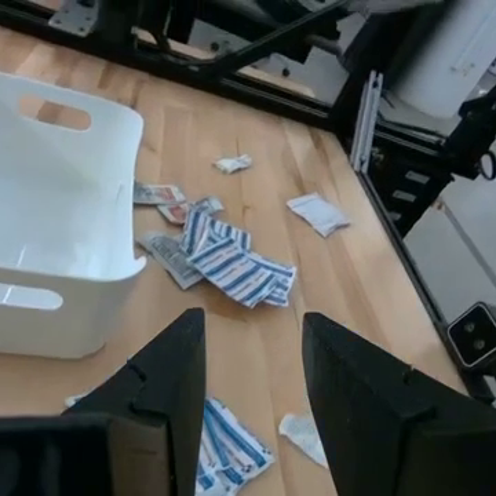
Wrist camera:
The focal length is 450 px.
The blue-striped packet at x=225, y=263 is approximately 2.6 inches in width.
